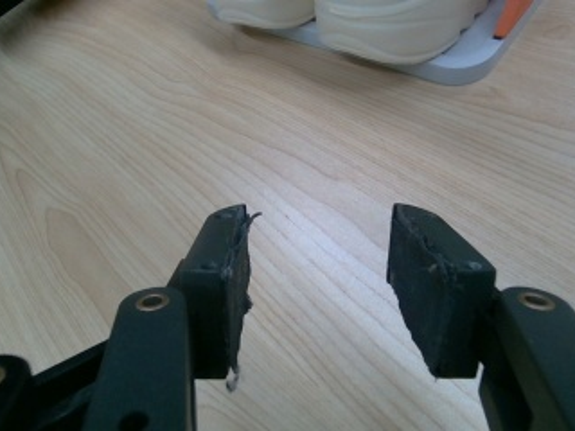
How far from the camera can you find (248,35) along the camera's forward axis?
30.4cm

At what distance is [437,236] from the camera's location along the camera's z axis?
0.08m

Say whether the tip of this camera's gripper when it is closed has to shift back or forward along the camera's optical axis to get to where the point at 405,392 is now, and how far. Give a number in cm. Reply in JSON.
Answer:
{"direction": "forward", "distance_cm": 4.3}

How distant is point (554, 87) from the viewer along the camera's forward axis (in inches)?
8.20

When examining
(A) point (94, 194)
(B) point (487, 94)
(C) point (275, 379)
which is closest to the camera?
(C) point (275, 379)

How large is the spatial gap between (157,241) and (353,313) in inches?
4.69

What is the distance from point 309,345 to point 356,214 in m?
0.07

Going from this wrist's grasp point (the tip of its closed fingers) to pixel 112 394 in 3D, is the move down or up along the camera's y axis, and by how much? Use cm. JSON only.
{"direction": "down", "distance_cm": 1.7}

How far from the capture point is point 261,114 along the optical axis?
0.26 meters

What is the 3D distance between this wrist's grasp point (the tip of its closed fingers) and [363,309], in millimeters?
77

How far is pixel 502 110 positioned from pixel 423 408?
0.517 ft

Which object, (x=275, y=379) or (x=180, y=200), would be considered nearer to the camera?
(x=275, y=379)

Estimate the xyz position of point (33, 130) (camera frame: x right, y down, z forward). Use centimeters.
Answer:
(-20.5, -6.9, 31.4)

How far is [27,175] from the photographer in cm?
28.7

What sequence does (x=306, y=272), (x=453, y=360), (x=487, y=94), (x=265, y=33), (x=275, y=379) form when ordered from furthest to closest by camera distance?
(x=265, y=33)
(x=487, y=94)
(x=306, y=272)
(x=275, y=379)
(x=453, y=360)

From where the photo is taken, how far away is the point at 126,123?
287mm

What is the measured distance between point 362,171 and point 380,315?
0.259ft

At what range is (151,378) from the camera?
0.05 meters

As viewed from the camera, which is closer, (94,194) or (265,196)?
(265,196)

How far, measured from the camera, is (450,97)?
223mm

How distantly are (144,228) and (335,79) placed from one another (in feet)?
0.50

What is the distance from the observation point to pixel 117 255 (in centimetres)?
22.7

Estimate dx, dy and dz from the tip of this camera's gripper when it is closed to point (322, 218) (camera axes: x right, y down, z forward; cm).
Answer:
(0.9, -0.5, 9.2)

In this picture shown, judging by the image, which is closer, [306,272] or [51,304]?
[306,272]

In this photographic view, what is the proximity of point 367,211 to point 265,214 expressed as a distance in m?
0.06

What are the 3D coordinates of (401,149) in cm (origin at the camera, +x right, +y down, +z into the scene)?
(6.2, -3.6, 21.3)

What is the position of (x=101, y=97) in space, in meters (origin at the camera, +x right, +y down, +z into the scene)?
(-0.149, -0.094, 0.312)
